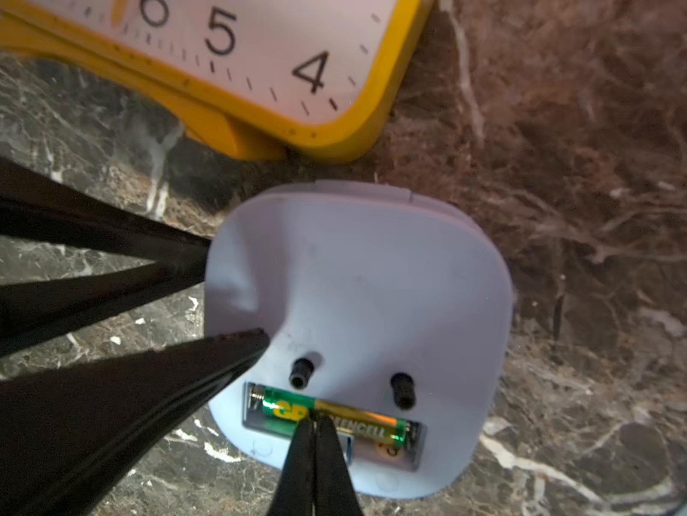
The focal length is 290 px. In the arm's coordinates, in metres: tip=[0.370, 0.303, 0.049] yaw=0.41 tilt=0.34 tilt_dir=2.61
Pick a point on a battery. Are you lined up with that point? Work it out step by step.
Battery: pixel (366, 423)
Spot straight below the gripper: (330, 367)
Gap right in the image ≈ 0.017 m
Gap up in the image ≈ 0.005 m (measured parallel to the ground, though from here the point appears below the landing spot)
Image right, in the arm's axes = (cos(yaw), sin(yaw)) = (cos(0.41), sin(0.41)) = (0.917, 0.399)
Image up, in the arm's axes = (-sin(yaw), cos(yaw)) = (-0.399, 0.917)
Move = gap right × image right + gap up × image up = 0.017 × (0.917, 0.399) + 0.005 × (-0.399, 0.917) = (0.014, 0.011) m
New position = tip + move = (0.370, 0.303) + (0.014, 0.011) = (0.384, 0.314) m
Length of the move = √(0.014² + 0.011²) = 0.018 m
Lined up (within 0.02 m)? 0.018 < 0.02, so yes
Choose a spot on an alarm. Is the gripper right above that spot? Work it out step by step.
Alarm: pixel (370, 290)
Spot straight below the gripper: (330, 367)
Gap right in the image ≈ 0.017 m
Gap up in the image ≈ 0.046 m
Image right, in the arm's axes = (cos(yaw), sin(yaw)) = (cos(0.41), sin(0.41)) = (0.917, 0.399)
Image up, in the arm's axes = (-sin(yaw), cos(yaw)) = (-0.399, 0.917)
Move = gap right × image right + gap up × image up = 0.017 × (0.917, 0.399) + 0.046 × (-0.399, 0.917) = (-0.003, 0.049) m
New position = tip + move = (0.370, 0.303) + (-0.003, 0.049) = (0.367, 0.352) m
Length of the move = √((-0.003)² + 0.049²) = 0.049 m
Lined up (within 0.02 m)? 0.049 ≥ 0.02, so no
